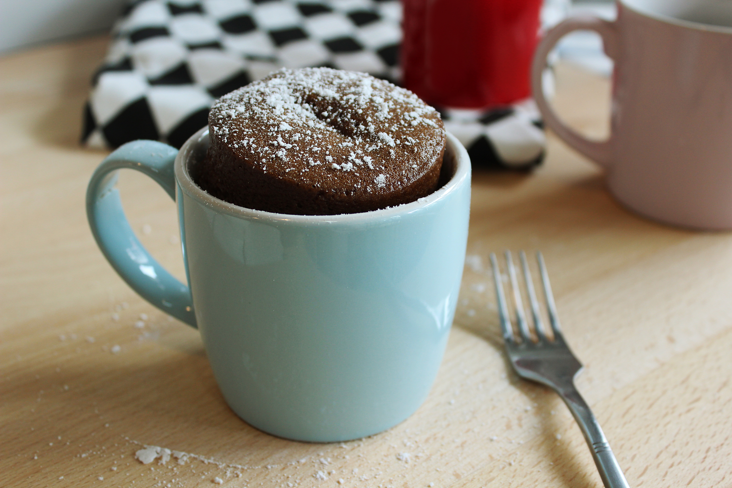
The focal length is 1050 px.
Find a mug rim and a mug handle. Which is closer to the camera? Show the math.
Mug rim: pixel (319, 219), depth ~ 28.9 cm
Mug handle: pixel (124, 235), depth ~ 35.1 cm
Comparison: 28.9 < 35.1
Closer: mug rim
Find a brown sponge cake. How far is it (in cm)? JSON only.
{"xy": [321, 145], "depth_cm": 30.2}
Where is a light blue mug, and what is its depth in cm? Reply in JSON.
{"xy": [300, 293], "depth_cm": 29.9}
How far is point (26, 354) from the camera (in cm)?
36.7
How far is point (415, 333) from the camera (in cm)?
32.0
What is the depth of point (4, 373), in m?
0.358
